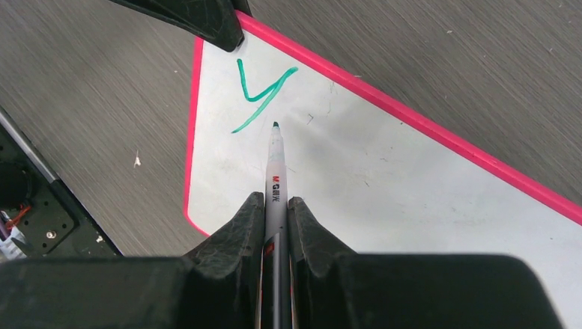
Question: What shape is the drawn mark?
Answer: Like a letter Y

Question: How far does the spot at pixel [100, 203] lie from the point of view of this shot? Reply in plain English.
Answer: The distance from the camera to the spot at pixel [100, 203] comes out to 42.6 cm.

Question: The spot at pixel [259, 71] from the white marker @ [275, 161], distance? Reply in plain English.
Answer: In the real scene, the spot at pixel [259, 71] and the white marker @ [275, 161] are separated by 6.1 cm, point to point.

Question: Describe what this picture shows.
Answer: A black gripper holds a pale marker over a white board with a pinkish-red edge and a green mark drawn on it, lying on a grey-brown wood-grain surface.

